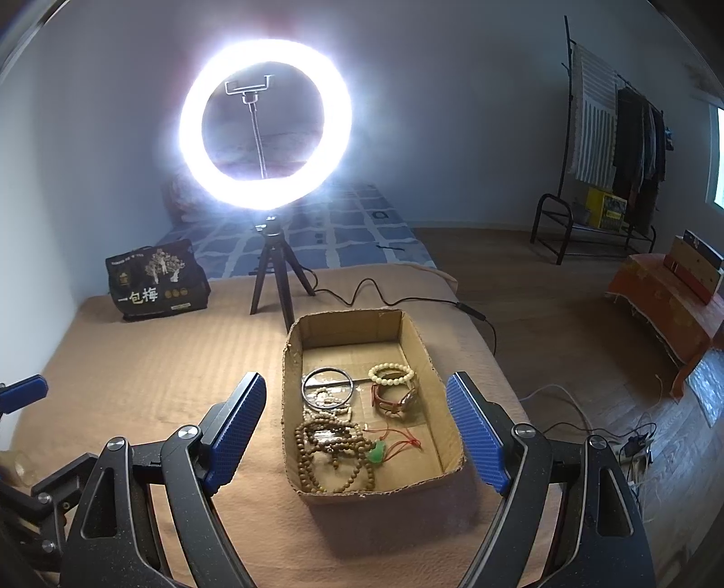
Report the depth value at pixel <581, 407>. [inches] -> Roughly 24.3 inches.
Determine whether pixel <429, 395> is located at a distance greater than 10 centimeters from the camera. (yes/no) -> yes
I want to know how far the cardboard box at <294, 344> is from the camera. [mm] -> Roughly 386 millimeters.
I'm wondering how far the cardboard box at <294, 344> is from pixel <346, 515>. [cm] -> It comes to 24.0 centimeters.
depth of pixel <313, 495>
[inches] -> 7.7 inches from the camera.
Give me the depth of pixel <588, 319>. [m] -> The camera is 0.963 meters from pixel <588, 319>.
